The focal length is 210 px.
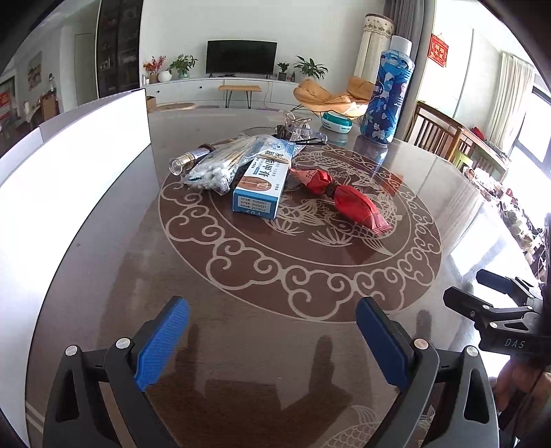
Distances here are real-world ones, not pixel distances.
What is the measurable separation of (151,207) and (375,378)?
24.1cm

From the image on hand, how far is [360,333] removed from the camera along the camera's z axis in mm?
129

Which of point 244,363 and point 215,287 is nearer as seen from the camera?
point 244,363

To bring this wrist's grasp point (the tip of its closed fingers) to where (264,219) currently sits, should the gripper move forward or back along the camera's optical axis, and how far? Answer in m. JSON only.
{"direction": "forward", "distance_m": 0.064}

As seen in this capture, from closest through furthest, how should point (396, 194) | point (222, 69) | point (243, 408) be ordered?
point (243, 408), point (396, 194), point (222, 69)

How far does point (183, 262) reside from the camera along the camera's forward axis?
153 mm

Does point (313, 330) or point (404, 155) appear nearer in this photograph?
point (313, 330)

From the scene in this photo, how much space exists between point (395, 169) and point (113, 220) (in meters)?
0.448

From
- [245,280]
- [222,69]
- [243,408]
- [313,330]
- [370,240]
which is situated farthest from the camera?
[222,69]

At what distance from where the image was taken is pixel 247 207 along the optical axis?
7.45 inches

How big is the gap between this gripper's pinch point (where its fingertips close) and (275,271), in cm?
3.0

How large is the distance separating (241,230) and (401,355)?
0.152 m

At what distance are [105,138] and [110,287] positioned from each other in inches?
7.01

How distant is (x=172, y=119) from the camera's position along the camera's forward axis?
15.39 inches

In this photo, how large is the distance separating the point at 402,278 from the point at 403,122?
8.443ft

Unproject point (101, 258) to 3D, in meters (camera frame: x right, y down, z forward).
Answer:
(-0.145, 0.017, 0.140)

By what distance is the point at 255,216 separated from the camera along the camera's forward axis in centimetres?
19.6

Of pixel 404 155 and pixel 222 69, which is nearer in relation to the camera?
pixel 404 155

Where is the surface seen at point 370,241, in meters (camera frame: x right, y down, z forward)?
(0.100, 0.002, 0.194)

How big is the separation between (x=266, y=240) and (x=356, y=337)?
105mm

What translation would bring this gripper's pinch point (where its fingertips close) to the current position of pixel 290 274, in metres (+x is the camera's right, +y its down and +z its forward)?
(0.016, -0.009, 0.027)

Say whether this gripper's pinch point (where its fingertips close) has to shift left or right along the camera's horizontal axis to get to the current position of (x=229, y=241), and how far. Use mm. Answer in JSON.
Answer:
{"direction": "left", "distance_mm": 33}

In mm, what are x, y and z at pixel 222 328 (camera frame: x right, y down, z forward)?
(-30, 56, 124)

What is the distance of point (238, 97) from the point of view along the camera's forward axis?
84.52 inches

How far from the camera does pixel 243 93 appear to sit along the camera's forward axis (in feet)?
6.909

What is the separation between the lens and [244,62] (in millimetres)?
1973

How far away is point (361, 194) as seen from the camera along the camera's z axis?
18.9 centimetres
